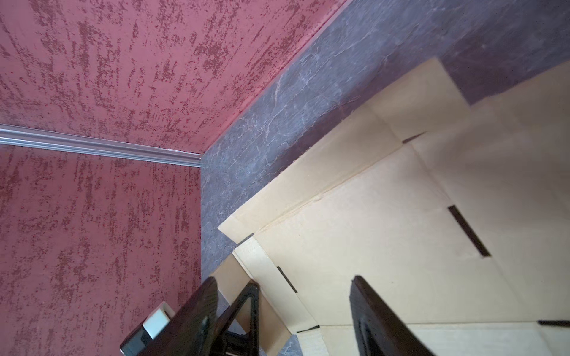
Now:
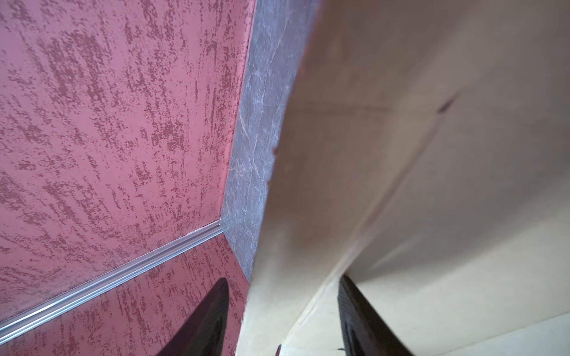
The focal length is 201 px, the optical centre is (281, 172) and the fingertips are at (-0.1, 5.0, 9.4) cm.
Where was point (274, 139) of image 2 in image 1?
[298, 118]
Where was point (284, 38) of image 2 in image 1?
[357, 45]
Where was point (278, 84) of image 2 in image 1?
[329, 77]
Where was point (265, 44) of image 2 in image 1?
[339, 38]
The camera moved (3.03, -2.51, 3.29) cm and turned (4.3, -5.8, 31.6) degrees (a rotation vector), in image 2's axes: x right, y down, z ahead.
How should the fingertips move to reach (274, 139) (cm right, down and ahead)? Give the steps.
In image 1: (298, 118)
Lens distortion: small, but non-square pixels can throw off triangulation
Depth by eye: about 30.3 cm
Right of the camera: about -1.1 cm
Down from the camera: about -4.7 cm
From the fingertips = (right, down, depth) - fingertips = (-1.1, -4.7, 30.3) - (-0.1, 5.0, 9.4) = (-1.0, -9.7, 20.9) cm
Is that point where the fingertips would close? no
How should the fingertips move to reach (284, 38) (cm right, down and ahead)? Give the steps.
In image 1: (357, 45)
Lens distortion: small, but non-square pixels can throw off triangulation
Depth by eye: about 23.3 cm
Right of the camera: about 0.3 cm
Down from the camera: about -14.7 cm
From the fingertips = (right, down, depth) - fingertips = (0.3, -14.7, 23.3) - (-0.1, 5.0, 9.4) = (0.4, -19.7, 13.9) cm
Is that point where the fingertips would close? no
